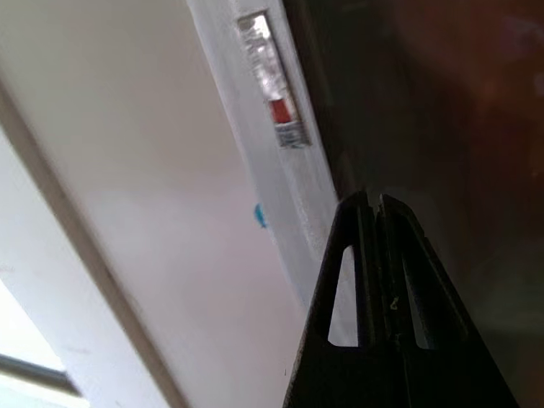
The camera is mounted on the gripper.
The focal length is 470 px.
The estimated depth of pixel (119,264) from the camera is 96.0cm.
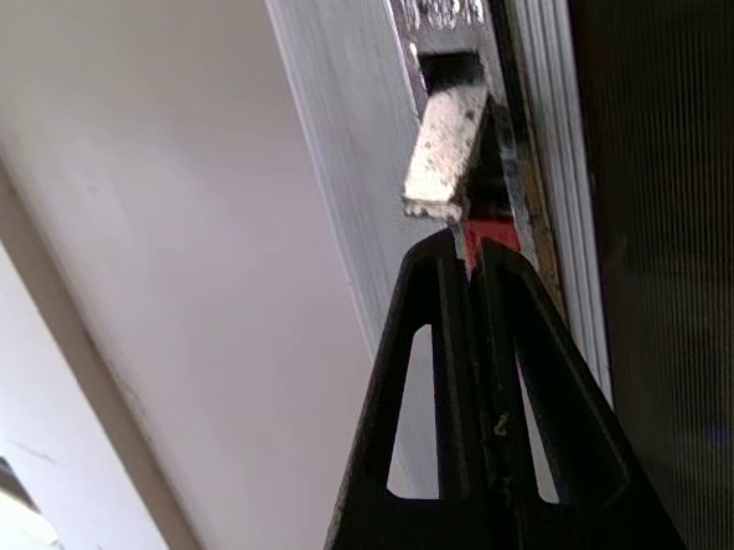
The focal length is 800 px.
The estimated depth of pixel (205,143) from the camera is 57.5cm.
